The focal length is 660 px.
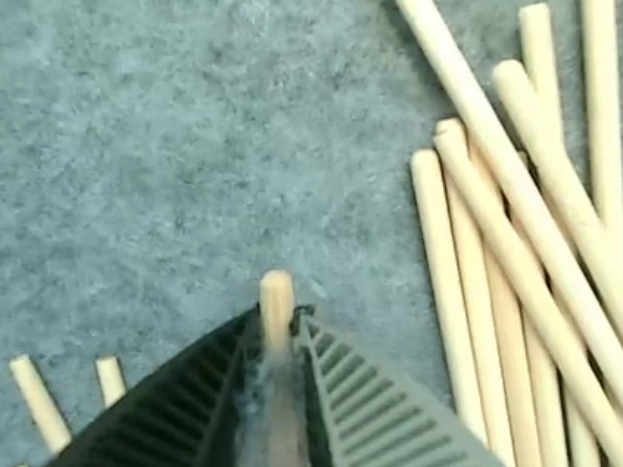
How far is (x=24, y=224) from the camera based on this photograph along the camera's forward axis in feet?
0.461

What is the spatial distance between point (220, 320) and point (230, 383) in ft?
0.114

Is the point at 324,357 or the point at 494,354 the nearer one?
the point at 324,357

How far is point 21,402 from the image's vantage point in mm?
150

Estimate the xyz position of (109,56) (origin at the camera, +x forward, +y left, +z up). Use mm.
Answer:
(133, 41, 36)

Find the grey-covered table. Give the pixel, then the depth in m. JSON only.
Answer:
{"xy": [46, 102], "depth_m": 0.135}

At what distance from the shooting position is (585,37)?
0.436ft

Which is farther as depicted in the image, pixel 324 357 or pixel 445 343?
pixel 445 343

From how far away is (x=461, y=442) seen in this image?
9.4 centimetres

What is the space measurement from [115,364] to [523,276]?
0.296 ft

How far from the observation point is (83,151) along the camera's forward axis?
0.137 meters

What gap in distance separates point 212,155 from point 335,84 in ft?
0.095

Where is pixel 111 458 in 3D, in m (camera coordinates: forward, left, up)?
(0.092, 0.028, -0.031)

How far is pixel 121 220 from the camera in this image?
0.141 metres

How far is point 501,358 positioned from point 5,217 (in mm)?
112

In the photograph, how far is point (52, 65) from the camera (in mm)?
133

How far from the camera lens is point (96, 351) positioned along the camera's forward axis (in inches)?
5.81

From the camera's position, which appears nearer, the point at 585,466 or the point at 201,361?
the point at 201,361

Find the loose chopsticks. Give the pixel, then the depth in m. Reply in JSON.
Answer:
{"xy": [530, 292], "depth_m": 0.140}
